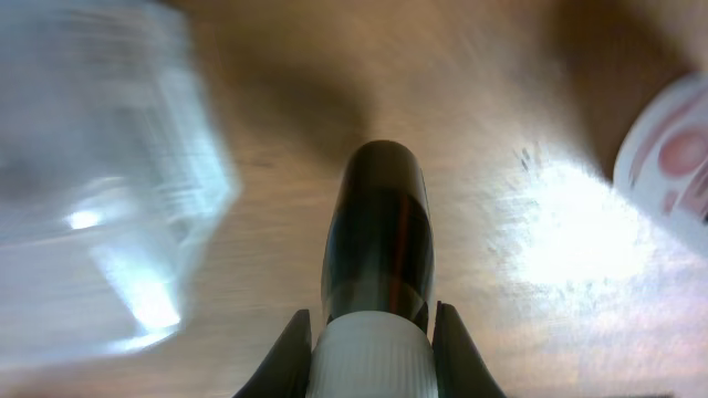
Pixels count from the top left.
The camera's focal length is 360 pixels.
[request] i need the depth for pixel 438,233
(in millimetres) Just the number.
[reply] 212
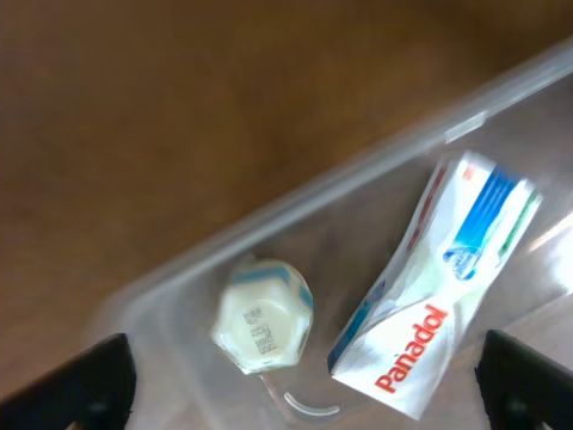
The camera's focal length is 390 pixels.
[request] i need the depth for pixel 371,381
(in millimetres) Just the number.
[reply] 180
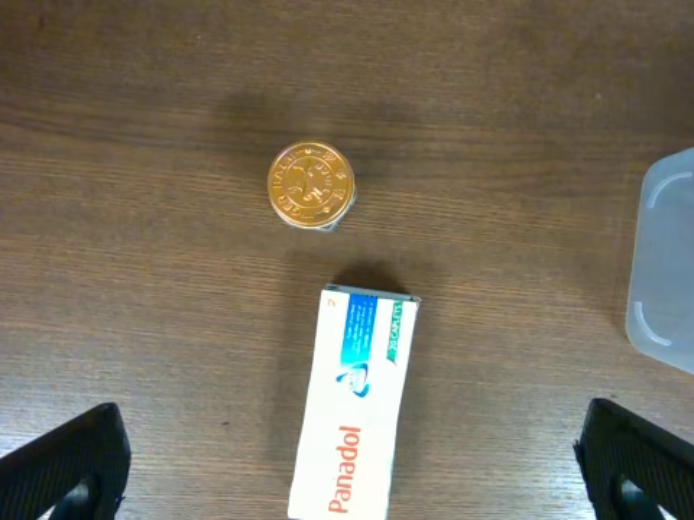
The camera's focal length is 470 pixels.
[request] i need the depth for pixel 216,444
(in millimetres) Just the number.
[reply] 265
